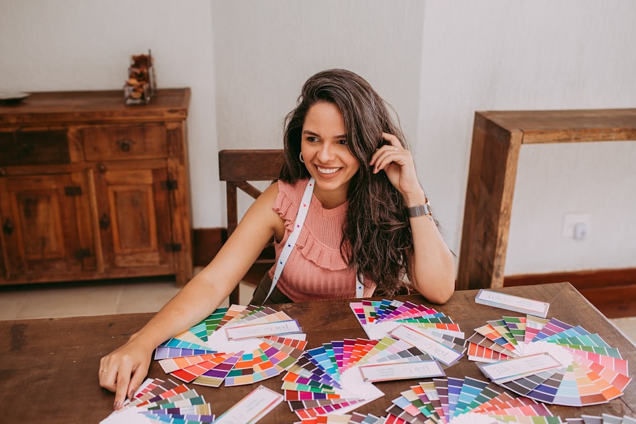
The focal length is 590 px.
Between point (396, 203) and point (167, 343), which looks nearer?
point (167, 343)

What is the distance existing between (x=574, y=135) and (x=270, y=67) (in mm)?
1460

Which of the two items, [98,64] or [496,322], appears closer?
[496,322]

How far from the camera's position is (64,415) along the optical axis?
1.09 meters

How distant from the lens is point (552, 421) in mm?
1081

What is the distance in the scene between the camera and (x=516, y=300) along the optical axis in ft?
4.91

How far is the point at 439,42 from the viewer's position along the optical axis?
2865 millimetres

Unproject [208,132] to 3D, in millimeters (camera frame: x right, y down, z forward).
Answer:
(-582, -424, 3168)

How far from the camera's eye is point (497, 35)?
2852 millimetres

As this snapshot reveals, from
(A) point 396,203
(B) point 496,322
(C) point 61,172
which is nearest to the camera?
(B) point 496,322

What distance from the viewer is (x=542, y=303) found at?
148 cm

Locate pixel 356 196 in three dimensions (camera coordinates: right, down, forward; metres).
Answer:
(0.11, -0.04, 1.66)

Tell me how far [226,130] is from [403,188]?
1720 millimetres

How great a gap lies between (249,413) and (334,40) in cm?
222

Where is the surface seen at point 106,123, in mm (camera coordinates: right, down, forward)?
(-982, -412, 2754)

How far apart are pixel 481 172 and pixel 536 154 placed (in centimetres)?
38

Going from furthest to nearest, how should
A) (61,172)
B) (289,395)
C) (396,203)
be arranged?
(61,172)
(396,203)
(289,395)

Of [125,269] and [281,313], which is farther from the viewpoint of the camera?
[125,269]

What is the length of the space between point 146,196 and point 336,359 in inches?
76.6

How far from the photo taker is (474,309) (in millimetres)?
1458

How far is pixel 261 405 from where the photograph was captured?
3.64ft

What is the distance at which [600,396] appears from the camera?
3.76ft

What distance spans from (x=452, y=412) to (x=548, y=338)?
367 mm
